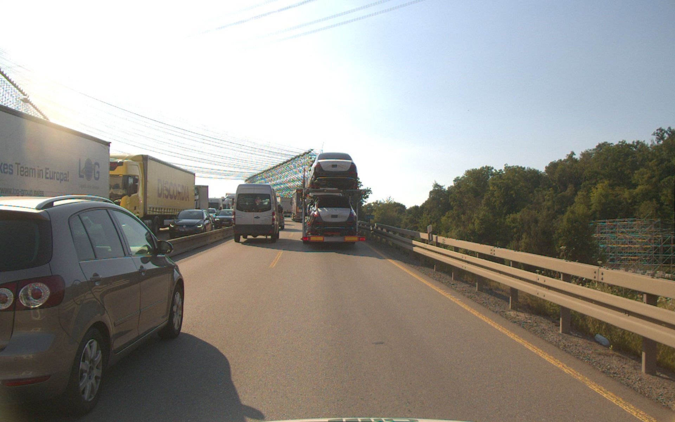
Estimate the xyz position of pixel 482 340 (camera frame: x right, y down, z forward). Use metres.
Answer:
(1.71, 1.55, 6.94)

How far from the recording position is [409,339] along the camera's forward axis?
23.0 feet

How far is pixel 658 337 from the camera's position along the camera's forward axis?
5.32 m

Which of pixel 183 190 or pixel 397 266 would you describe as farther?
pixel 183 190

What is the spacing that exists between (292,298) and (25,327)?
267 inches

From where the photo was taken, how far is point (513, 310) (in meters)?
9.64

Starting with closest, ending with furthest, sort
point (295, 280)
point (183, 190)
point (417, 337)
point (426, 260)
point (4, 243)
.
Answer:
point (4, 243), point (417, 337), point (295, 280), point (426, 260), point (183, 190)

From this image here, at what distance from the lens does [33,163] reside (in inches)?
656

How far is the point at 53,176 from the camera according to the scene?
17932 mm

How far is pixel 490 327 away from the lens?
303 inches

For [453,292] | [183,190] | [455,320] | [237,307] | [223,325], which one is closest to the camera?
[223,325]

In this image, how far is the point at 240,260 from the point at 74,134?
754 cm

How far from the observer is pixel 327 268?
50.7 feet

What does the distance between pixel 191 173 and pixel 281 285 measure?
30.7 m

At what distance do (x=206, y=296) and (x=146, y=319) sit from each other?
4538 mm

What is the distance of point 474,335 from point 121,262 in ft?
14.5

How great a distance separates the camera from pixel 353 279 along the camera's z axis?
13005mm

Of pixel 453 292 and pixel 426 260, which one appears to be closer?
pixel 453 292

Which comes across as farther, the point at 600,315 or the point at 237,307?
the point at 237,307

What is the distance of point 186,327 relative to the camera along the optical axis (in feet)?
24.4

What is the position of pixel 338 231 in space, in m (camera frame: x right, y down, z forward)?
(-0.24, 1.04, 26.06)

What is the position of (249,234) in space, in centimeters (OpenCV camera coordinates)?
(-423, 115, 2551)

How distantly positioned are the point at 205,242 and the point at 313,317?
16.4m
